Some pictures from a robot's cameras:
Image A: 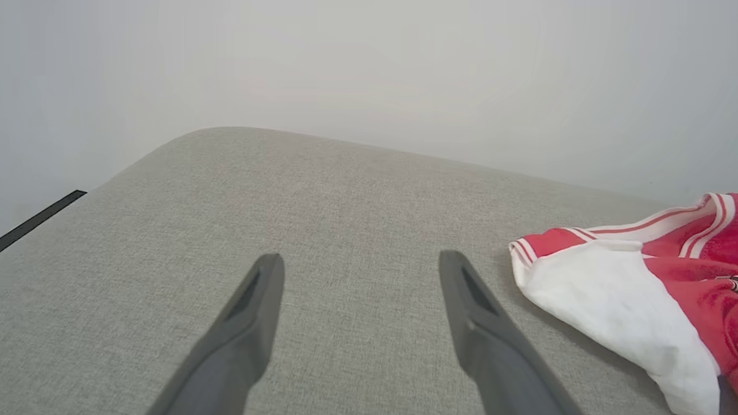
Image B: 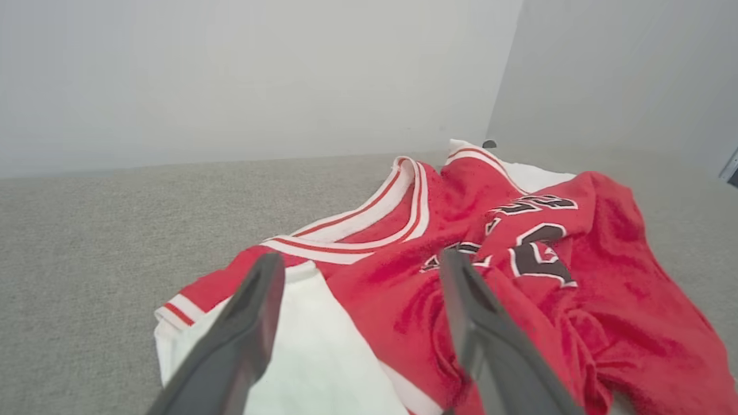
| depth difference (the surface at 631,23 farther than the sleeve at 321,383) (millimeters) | 554 |
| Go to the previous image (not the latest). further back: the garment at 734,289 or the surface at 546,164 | surface at 546,164 |
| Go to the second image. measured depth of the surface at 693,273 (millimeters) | 326 |
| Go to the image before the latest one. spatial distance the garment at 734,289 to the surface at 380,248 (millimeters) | 241 |
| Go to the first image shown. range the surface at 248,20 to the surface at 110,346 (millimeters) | 561 |
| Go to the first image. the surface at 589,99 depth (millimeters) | 623 |
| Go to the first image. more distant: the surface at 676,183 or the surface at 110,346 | surface at 676,183 |
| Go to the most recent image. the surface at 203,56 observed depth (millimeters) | 507 |
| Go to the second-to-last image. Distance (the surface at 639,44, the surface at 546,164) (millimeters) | 228 |
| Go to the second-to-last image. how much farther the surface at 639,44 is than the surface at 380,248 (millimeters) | 253 |
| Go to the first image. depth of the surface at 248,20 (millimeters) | 630 |
